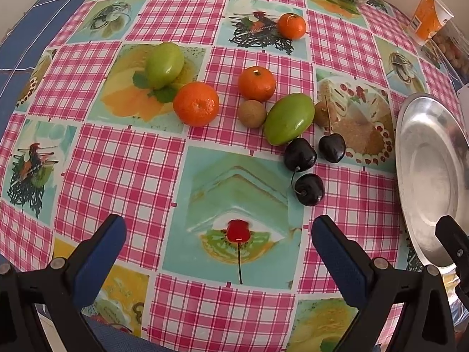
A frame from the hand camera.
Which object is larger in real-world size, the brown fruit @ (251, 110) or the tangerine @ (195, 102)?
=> The tangerine
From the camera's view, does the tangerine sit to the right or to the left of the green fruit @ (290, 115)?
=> Left
